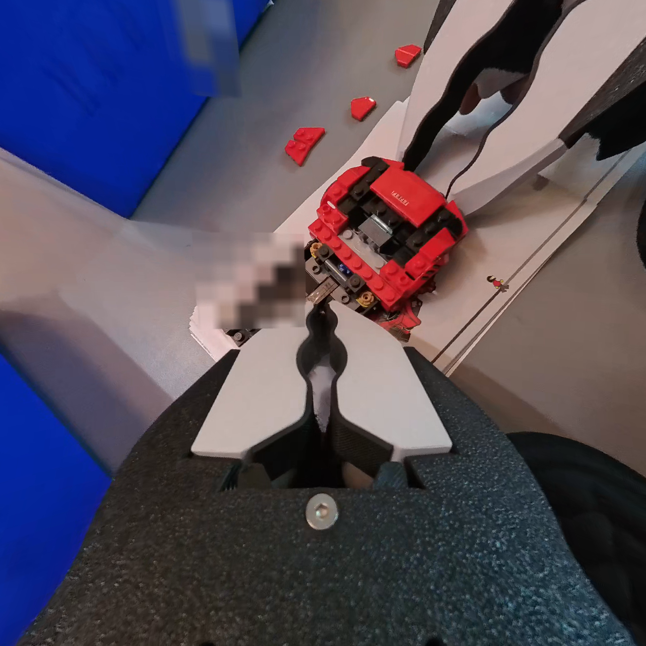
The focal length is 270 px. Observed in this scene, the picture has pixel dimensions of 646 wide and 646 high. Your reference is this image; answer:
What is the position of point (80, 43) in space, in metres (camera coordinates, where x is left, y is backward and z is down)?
(0.118, -0.132, -0.136)

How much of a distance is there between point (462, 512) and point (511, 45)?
0.178m

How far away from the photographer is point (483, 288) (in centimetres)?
14.2

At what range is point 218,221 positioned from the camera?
18.3 centimetres

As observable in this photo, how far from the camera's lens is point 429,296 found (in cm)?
14.5

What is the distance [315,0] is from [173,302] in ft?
0.873

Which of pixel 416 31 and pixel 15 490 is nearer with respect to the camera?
pixel 15 490

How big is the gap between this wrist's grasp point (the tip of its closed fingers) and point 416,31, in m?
0.215

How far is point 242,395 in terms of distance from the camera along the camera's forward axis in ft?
0.258

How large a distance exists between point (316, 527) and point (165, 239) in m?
0.199

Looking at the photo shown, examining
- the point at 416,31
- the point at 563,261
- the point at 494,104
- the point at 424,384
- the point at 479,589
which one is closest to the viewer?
the point at 479,589

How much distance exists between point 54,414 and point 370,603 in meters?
0.217

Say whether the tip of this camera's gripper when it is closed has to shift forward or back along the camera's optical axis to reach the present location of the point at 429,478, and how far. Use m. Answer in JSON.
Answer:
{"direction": "back", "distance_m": 0.086}

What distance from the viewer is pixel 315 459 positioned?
0.446ft

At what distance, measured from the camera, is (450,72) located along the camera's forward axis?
0.122 metres

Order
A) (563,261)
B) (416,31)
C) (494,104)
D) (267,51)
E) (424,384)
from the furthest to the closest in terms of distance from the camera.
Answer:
(267,51), (416,31), (494,104), (563,261), (424,384)

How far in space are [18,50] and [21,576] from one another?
20.3 cm

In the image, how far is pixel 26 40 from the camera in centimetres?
11.6

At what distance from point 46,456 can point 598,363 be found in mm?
268

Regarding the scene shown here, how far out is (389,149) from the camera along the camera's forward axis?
16.9 centimetres

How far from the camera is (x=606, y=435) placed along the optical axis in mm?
119

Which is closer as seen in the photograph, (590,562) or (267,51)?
(590,562)

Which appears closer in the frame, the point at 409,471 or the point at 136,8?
the point at 409,471

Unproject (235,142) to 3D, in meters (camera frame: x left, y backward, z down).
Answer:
(0.064, -0.197, -0.132)

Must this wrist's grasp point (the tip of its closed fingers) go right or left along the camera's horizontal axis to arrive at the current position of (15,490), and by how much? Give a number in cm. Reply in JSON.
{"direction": "left", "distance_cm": 12.4}

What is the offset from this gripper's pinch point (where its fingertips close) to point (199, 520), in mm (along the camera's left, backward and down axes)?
(22, 95, 45)

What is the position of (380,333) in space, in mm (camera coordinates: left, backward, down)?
(-22, -102, 4)
